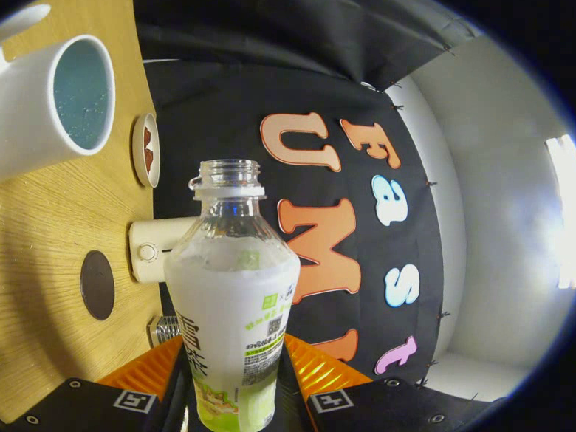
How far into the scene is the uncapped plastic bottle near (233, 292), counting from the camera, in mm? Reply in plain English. 77mm.
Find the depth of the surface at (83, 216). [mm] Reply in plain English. Approximately 192mm.
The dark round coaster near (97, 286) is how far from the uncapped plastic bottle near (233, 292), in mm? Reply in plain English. Roughly 236mm.
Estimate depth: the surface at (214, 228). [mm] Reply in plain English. 90mm from the camera.
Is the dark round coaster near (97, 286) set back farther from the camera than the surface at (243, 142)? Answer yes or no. No
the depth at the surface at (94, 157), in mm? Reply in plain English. Its depth is about 224mm.
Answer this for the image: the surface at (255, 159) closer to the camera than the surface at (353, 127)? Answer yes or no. Yes
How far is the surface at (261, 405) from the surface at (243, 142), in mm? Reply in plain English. The distance is about 807mm.
